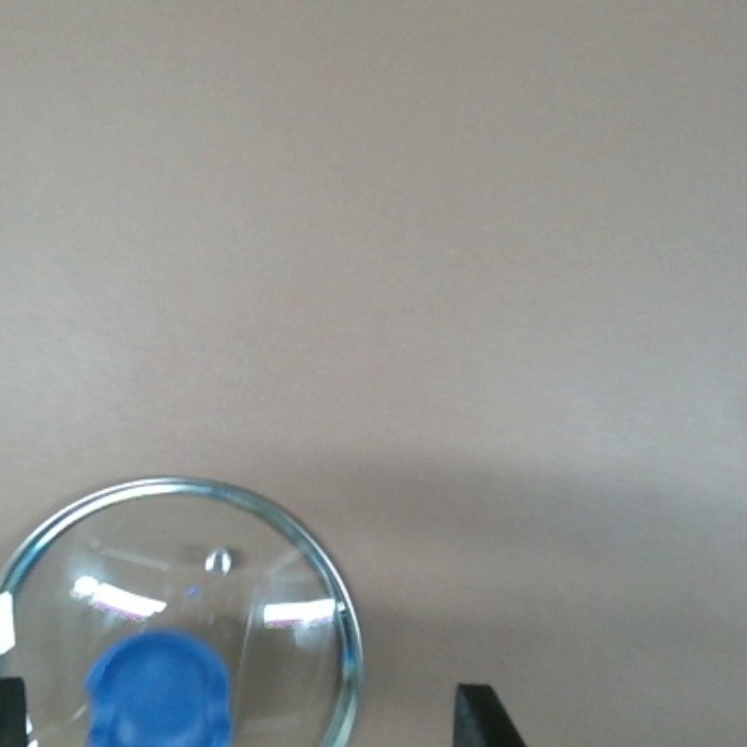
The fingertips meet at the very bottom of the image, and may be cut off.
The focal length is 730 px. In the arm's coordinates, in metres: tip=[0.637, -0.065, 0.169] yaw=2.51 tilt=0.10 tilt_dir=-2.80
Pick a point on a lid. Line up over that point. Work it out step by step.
Lid: at (263, 573)
Where the gripper would land: (243, 585)
Gap right in the image ≈ 0.009 m
Gap up in the image ≈ 0.004 m
Image right, in the arm's axes = (cos(yaw), sin(yaw)) = (cos(2.51), sin(2.51)) = (-0.807, 0.590)
Image up, in the arm's axes = (-sin(yaw), cos(yaw)) = (-0.590, -0.807)
Move = gap right * image right + gap up * image up = 0.009 * (-0.807, 0.590) + 0.004 * (-0.590, -0.807) = (-0.010, 0.002) m
New position = tip + move = (0.637, -0.065) + (-0.010, 0.002) = (0.627, -0.063) m
Length of the move = sqrt((-0.010)^2 + 0.002^2) = 0.010 m
Lined up to begin with (within 0.02 m)? 0.010 < 0.02, so yes
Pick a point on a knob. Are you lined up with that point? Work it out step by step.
Knob: at (160, 704)
Where the gripper would land: (243, 585)
Gap right in the image ≈ -0.033 m
Gap up in the image ≈ -0.035 m
Image right, in the arm's axes = (cos(yaw), sin(yaw)) = (cos(2.51), sin(2.51)) = (-0.807, 0.590)
Image up, in the arm's axes = (-sin(yaw), cos(yaw)) = (-0.590, -0.807)
Move = gap right * image right + gap up * image up = -0.033 * (-0.807, 0.590) + (-0.035) * (-0.590, -0.807) = (0.047, 0.009) m
New position = tip + move = (0.637, -0.065) + (0.047, 0.009) = (0.684, -0.056) m
Length of the move = sqrt(0.047^2 + 0.009^2) = 0.048 m
Lined up (within 0.02 m)? 0.048 >= 0.02, so no
